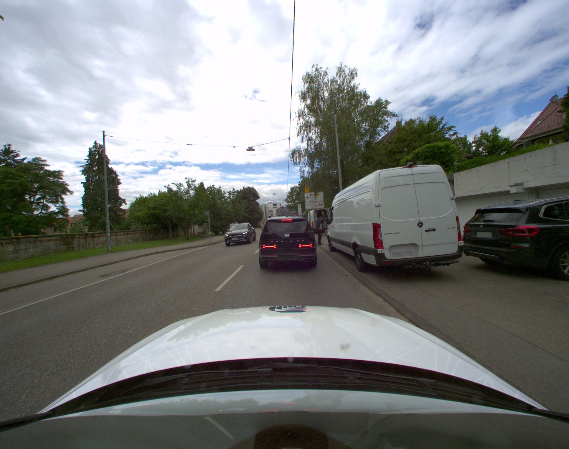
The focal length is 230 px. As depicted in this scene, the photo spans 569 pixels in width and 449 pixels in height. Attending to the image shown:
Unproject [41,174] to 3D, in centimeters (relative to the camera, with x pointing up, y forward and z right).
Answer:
(807, 3711, -4000)

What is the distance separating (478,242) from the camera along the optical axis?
5.21m

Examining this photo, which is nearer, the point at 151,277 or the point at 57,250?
the point at 151,277

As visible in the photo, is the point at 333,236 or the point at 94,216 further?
the point at 94,216

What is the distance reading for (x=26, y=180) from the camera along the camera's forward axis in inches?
1373

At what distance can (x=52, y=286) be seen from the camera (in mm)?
7085

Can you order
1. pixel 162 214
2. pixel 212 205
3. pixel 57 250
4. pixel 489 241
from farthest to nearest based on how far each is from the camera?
pixel 212 205 → pixel 162 214 → pixel 57 250 → pixel 489 241

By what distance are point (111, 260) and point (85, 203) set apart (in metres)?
44.4

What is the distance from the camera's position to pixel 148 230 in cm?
2635

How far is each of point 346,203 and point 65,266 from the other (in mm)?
12940

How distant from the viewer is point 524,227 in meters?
4.66

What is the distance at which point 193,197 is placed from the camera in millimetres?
25097

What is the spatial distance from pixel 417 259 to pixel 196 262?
8.22m

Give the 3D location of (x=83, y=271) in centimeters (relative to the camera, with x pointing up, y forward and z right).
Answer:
(-196, 952, -843)

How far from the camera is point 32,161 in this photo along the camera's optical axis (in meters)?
37.7

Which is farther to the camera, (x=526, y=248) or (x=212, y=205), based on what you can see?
(x=212, y=205)

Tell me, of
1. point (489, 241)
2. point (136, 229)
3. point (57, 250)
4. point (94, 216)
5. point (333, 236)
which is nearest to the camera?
point (489, 241)

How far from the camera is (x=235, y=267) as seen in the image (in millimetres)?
7667

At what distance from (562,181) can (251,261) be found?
11000mm

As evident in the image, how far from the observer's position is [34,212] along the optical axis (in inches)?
1426

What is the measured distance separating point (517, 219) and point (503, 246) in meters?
0.63

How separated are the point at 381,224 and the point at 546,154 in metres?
8.01

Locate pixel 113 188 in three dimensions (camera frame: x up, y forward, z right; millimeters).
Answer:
(7370, 45998, -34796)
